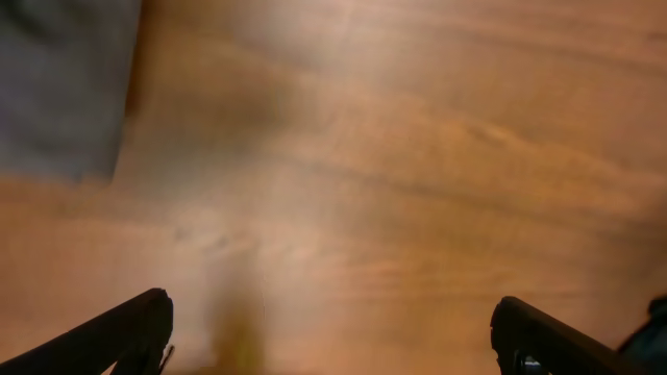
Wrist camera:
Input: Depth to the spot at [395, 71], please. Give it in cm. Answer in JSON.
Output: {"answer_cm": 27.3}
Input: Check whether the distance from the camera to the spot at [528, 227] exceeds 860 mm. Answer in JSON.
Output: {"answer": false}
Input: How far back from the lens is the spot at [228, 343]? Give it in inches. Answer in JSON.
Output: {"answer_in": 14.4}
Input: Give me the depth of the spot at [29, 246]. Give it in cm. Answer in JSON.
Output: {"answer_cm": 27.8}
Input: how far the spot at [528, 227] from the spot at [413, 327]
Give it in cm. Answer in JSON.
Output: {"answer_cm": 17.8}
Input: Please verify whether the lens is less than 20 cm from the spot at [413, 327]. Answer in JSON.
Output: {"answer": false}
